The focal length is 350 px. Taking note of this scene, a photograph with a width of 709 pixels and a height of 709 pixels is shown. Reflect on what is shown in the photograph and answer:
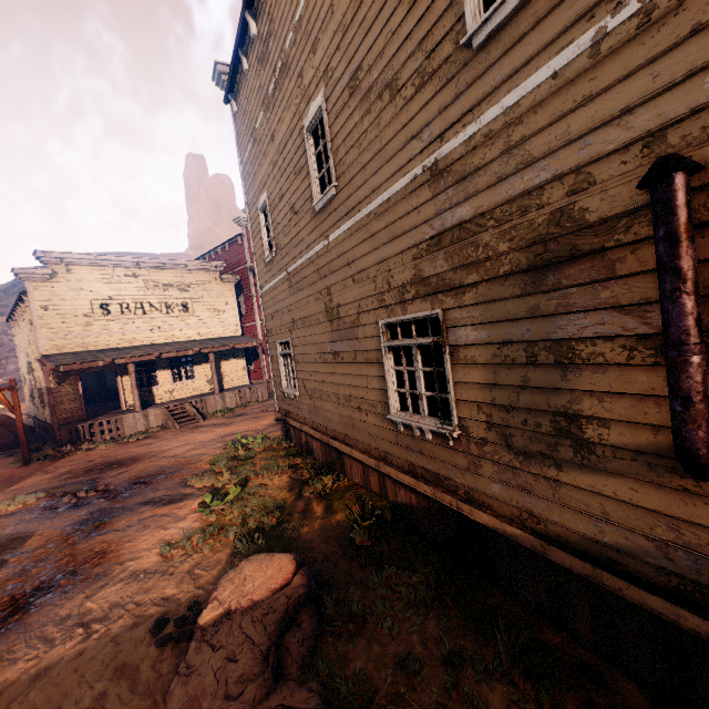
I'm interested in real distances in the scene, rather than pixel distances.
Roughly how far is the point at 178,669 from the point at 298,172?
7.97 m

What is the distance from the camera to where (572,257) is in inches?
111

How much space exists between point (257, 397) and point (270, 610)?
60.8 ft

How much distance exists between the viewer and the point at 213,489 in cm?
854

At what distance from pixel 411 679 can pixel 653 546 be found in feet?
7.81

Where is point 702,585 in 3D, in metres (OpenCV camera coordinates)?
(2.33, 1.54, 2.37)

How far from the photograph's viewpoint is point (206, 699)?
321cm

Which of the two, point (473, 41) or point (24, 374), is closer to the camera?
point (473, 41)

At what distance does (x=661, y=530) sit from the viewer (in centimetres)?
254

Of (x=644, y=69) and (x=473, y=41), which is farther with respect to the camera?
(x=473, y=41)

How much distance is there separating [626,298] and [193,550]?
22.6 feet

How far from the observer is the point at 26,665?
4.03 metres

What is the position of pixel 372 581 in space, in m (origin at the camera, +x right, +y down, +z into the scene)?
(0.23, 2.86, 4.48)

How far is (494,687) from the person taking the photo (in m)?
3.06

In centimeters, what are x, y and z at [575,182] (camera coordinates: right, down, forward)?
(170, -132, 272)

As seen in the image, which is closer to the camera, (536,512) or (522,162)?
(522,162)

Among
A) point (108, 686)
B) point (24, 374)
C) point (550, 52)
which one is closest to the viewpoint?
point (550, 52)

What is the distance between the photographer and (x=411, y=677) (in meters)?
3.26

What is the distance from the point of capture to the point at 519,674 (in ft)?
10.2

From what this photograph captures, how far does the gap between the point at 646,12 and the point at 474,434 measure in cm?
357

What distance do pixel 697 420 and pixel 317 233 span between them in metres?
6.34

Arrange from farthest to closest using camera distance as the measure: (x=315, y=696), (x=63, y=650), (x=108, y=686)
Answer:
(x=63, y=650) → (x=108, y=686) → (x=315, y=696)

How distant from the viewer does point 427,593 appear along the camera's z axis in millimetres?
4133
